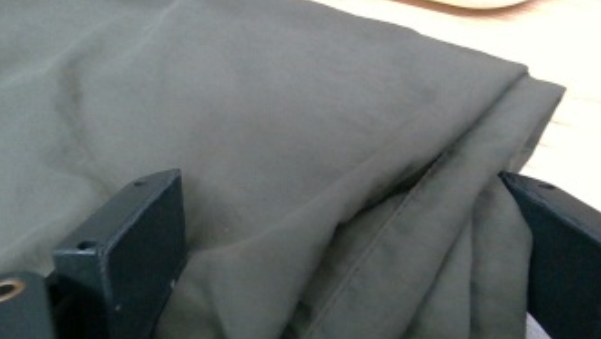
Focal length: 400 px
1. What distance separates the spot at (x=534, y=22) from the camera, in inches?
5.6
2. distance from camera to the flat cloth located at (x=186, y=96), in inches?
4.1
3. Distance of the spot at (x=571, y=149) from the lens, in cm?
11.6
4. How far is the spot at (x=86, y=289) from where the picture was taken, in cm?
6.2
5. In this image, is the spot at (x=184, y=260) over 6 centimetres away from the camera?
Yes
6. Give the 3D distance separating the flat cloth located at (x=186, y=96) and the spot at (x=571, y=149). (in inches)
4.4
